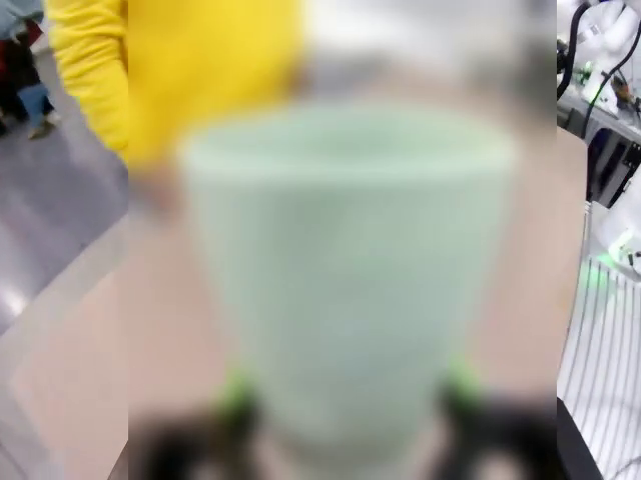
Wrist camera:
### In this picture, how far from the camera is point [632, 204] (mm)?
621 mm.

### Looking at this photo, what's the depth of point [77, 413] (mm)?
341 mm.

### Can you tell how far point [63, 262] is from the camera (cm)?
149.7 cm.

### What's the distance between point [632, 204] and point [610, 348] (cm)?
34.3 cm.

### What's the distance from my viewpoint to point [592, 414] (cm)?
47.4 cm.

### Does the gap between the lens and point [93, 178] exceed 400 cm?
No.

